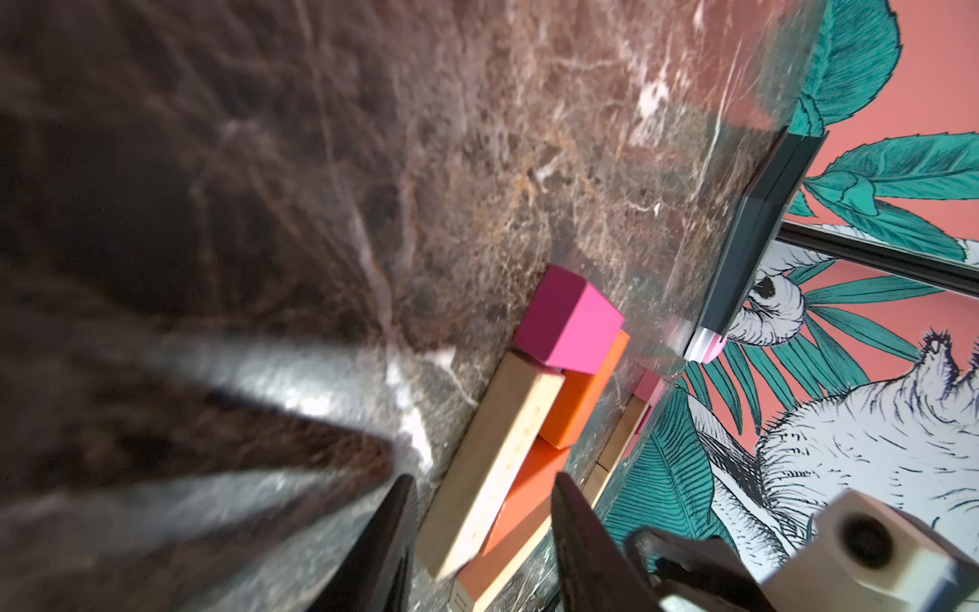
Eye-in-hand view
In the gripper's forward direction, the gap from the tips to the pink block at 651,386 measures 0.207 m.
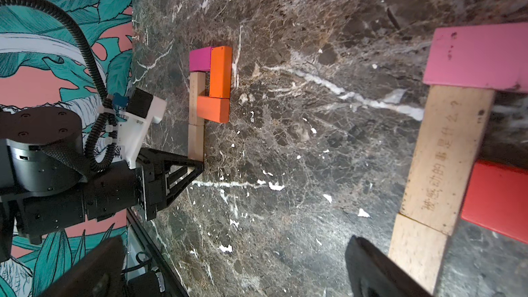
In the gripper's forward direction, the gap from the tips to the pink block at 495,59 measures 0.049 m.
